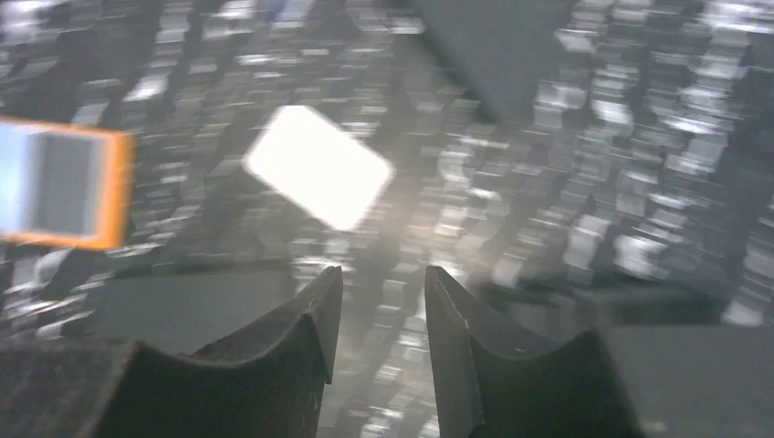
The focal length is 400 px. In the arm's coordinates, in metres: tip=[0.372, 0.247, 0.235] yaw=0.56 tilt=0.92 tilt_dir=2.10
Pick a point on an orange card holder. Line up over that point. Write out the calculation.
Orange card holder: pixel (66, 161)
Going straight down, the gripper lands at: (373, 255)
Offset right in the image ≈ -0.270 m
Offset up in the image ≈ 0.087 m
Image right, in the arm's axes = (cos(yaw), sin(yaw)) = (cos(0.56), sin(0.56)) = (0.847, 0.531)
Image up, in the arm's axes = (-sin(yaw), cos(yaw)) = (-0.531, 0.847)
Move = offset right × image right + offset up × image up = -0.270 × (0.847, 0.531) + 0.087 × (-0.531, 0.847) = (-0.275, -0.070) m
Goal = tip + move = (0.372, 0.247) + (-0.275, -0.070) = (0.097, 0.177) m
Distance to move = √((-0.275)² + (-0.070)²) = 0.284 m
Lined up already (within 0.02 m)? 0.284 ≥ 0.02, so no
